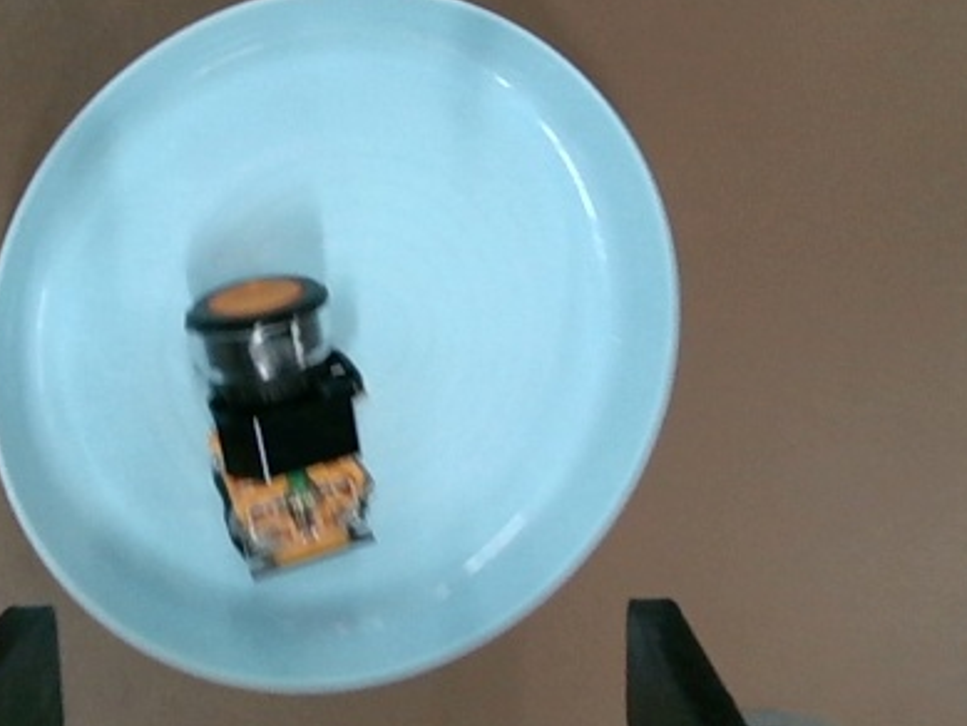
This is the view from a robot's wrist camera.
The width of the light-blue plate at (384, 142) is 19cm.
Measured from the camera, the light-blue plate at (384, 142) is 26cm away.
